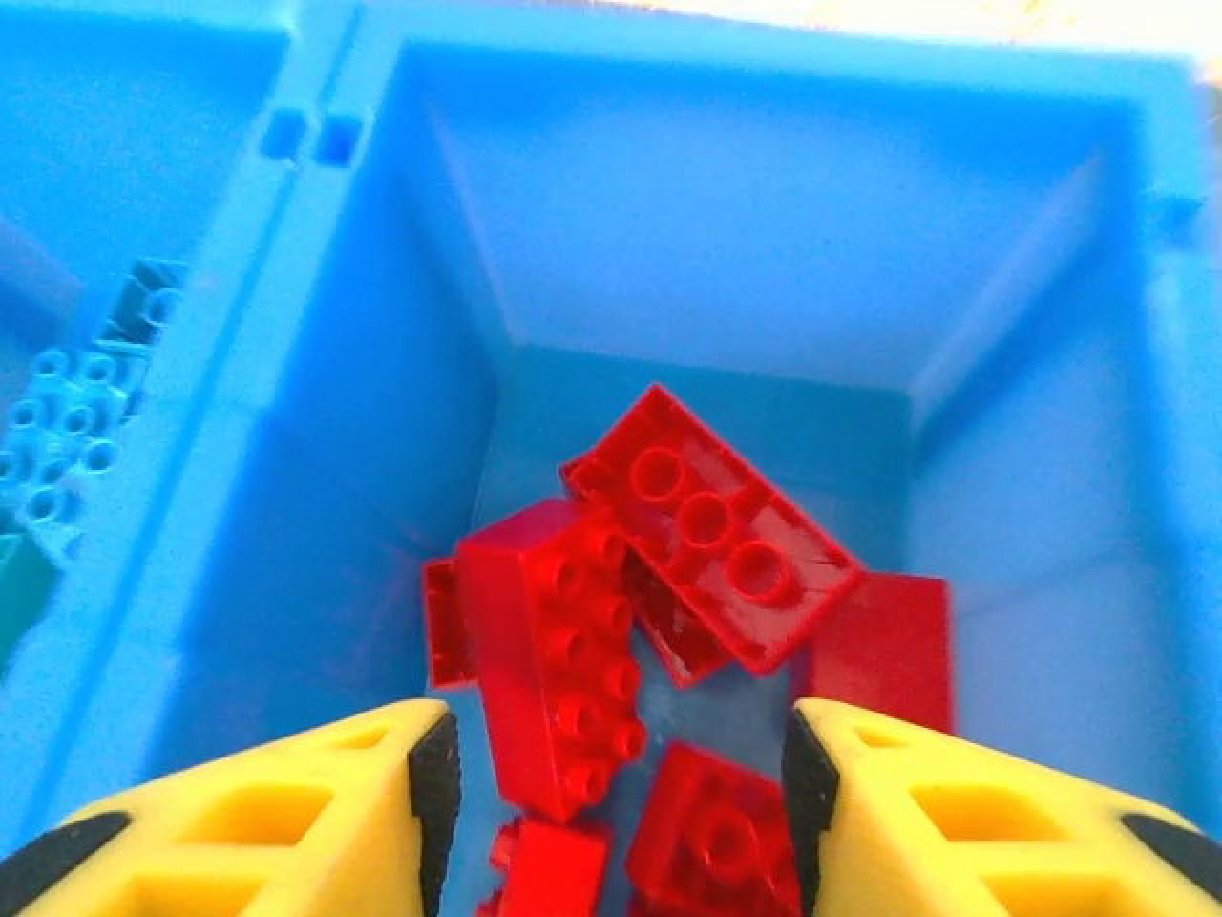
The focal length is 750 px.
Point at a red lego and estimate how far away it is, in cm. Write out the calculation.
Location: (757, 572)
Edge pixels: (615, 428), (814, 627)
Size in the image = √((814 − 615)² + (627 − 428)²) = 281 px
Physical size ≈ 6.3 cm
Distance from the camera = focal length × physical size / size in the image = 750 × 6.3 / 281 = 16.8 cm
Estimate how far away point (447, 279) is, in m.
0.174
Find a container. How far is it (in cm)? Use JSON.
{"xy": [913, 266], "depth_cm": 17.1}
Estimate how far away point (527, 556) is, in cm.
15.1
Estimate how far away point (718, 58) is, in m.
0.135
